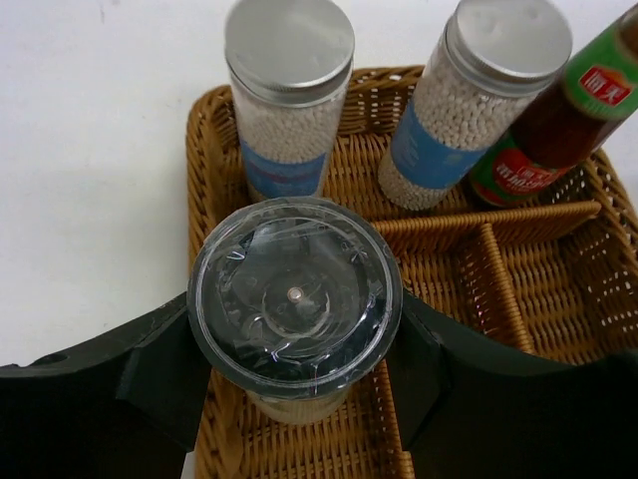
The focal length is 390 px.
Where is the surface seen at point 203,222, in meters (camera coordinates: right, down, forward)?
(-0.066, -0.014, 0.239)

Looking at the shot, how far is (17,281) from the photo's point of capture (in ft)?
0.913

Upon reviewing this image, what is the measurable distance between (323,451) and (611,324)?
216 mm

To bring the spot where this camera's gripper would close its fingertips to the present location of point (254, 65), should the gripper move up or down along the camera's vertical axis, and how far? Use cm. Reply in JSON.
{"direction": "up", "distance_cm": 9.3}

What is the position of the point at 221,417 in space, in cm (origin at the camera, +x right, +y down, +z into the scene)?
(-4.7, 9.0, 20.2)

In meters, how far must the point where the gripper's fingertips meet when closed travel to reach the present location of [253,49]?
0.104

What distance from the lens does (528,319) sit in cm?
28.1

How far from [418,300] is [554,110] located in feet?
0.542

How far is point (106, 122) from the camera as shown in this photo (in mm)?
333

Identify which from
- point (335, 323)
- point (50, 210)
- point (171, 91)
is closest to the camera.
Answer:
point (335, 323)

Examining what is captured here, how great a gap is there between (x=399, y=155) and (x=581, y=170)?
13.8cm

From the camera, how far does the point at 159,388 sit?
0.303 feet

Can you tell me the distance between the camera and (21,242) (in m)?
0.289

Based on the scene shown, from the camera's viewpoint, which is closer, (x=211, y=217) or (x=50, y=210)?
(x=211, y=217)

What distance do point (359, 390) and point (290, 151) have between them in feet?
0.528

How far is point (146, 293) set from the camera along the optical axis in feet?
0.922

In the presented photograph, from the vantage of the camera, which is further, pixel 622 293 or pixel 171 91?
pixel 171 91

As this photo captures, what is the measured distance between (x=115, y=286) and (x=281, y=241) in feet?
0.696

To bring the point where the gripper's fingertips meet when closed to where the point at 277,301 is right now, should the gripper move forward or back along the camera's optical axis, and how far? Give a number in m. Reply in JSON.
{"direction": "back", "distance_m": 0.038}

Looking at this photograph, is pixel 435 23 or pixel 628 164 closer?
pixel 628 164

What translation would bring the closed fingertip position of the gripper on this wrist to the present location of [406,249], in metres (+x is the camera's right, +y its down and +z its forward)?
(0.073, -0.013, 0.130)

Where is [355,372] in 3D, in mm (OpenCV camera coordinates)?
(12, 34, 105)

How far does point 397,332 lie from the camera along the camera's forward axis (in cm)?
11.5

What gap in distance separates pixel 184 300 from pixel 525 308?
0.261m

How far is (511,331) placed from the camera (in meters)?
0.233

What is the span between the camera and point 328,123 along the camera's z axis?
197 mm

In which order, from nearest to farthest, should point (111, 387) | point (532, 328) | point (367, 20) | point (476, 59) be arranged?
1. point (111, 387)
2. point (476, 59)
3. point (532, 328)
4. point (367, 20)
